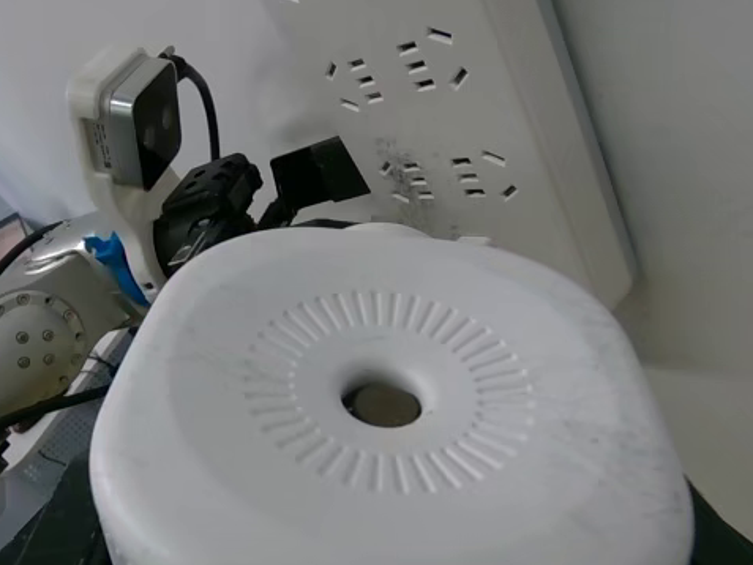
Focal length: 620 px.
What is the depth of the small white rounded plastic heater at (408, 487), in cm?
6.1
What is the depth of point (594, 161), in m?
0.188
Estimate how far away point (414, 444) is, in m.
0.063
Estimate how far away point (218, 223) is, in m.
0.250
